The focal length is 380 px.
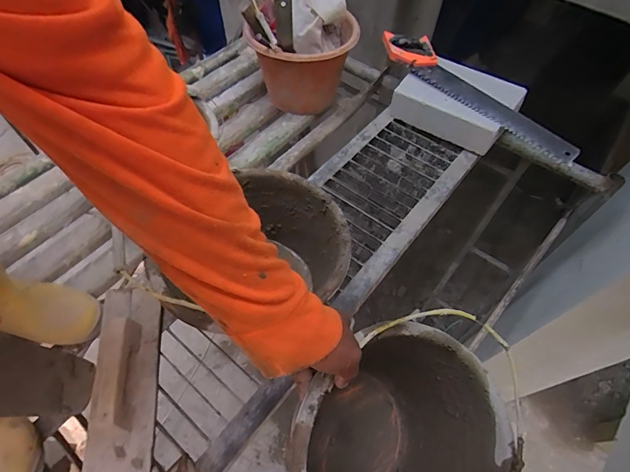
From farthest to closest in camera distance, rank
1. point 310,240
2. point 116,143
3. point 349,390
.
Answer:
point 310,240 → point 349,390 → point 116,143

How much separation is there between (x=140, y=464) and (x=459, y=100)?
944 millimetres

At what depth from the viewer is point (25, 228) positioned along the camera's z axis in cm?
80.0

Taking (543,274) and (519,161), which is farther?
(543,274)

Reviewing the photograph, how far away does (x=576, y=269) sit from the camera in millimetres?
1014

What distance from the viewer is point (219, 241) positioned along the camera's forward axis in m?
0.273

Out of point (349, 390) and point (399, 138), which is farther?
point (399, 138)

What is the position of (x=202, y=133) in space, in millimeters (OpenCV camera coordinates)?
(-77, -71, 260)

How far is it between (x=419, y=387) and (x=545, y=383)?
740 mm

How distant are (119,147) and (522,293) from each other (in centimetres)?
124.3

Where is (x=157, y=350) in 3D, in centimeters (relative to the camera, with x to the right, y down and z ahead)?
(-26.3, 19.0, 62.8)

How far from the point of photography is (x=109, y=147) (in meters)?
0.223

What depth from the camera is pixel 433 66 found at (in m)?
0.959

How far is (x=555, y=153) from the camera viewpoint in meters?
0.798

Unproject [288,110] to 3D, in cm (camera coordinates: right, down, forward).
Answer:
(-7.3, -34.9, 104.6)

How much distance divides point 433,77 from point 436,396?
0.736 meters

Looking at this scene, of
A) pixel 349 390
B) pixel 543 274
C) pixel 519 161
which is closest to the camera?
pixel 349 390

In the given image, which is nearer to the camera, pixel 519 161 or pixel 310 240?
pixel 310 240

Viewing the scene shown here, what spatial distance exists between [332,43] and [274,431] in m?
2.201

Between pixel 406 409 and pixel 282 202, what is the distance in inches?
15.76

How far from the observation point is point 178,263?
277mm

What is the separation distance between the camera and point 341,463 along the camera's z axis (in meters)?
0.567

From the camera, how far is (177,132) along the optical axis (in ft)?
0.794
